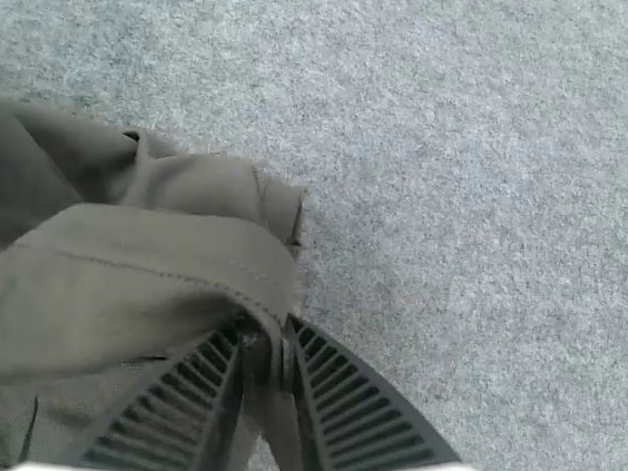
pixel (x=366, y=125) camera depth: 313mm
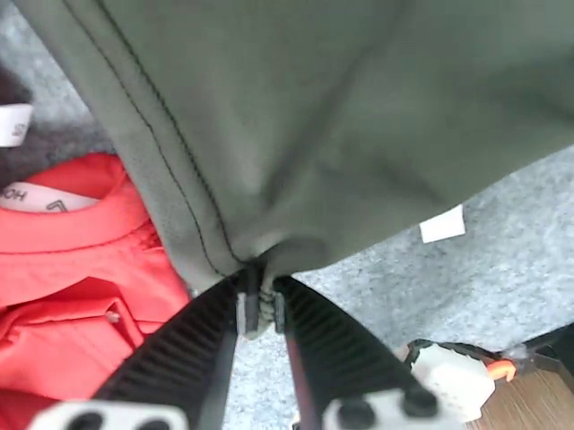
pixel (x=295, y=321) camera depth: 109mm
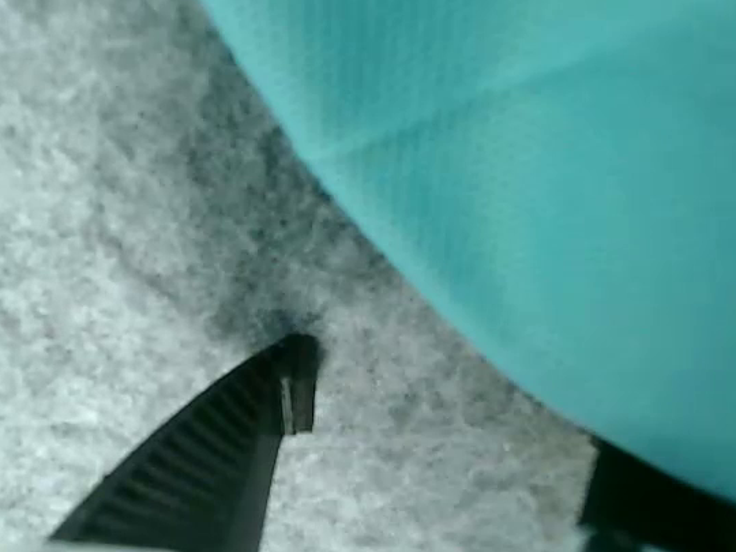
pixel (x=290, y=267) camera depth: 100mm
